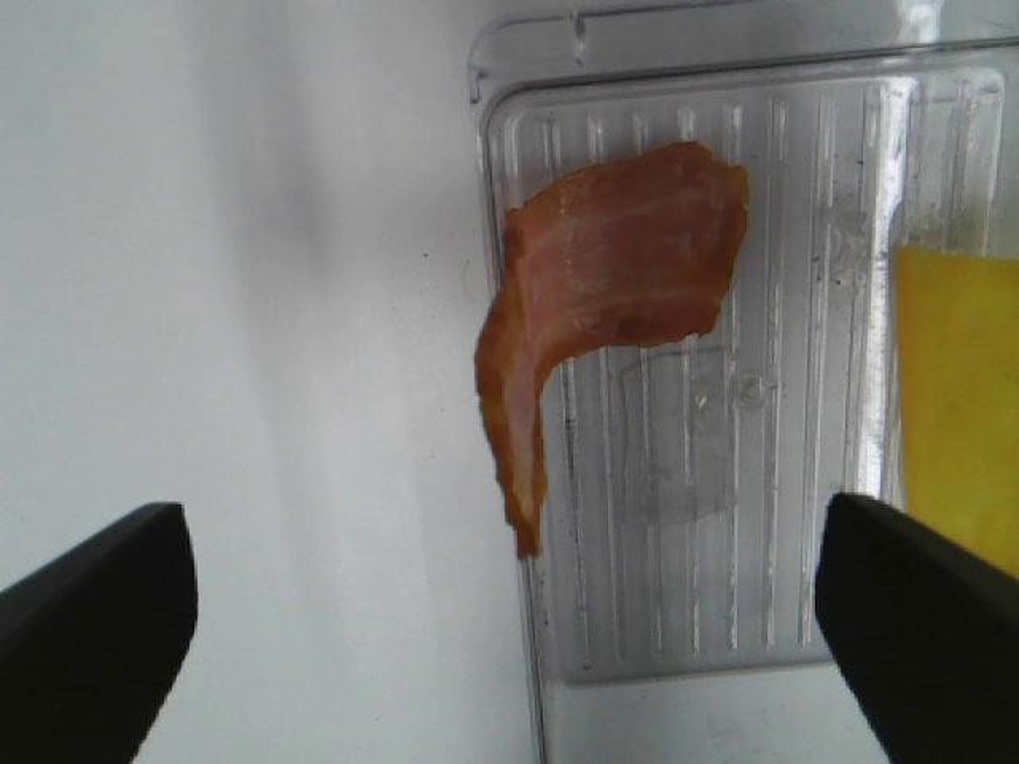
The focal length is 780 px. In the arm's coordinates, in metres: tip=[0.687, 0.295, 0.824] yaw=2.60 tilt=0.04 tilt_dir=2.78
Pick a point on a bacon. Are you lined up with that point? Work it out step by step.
Bacon: pixel (621, 255)
Spot straight below the gripper: (505, 546)
Offset right in the image ≈ 0.033 m
Offset up in the image ≈ 0.025 m
Image right, in the arm's axes = (cos(yaw), sin(yaw)) = (cos(2.60), sin(2.60)) = (-0.857, 0.516)
Image up, in the arm's axes = (-sin(yaw), cos(yaw)) = (-0.516, -0.857)
Move = offset right × image right + offset up × image up = 0.033 × (-0.857, 0.516) + 0.025 × (-0.516, -0.857) = (-0.041, -0.004) m
Goal = tip + move = (0.687, 0.295) + (-0.041, -0.004) = (0.646, 0.291) m
Length of the move = √((-0.041)² + (-0.004)²) = 0.041 m
Lined up (within 0.02 m)? 0.041 ≥ 0.02, so no
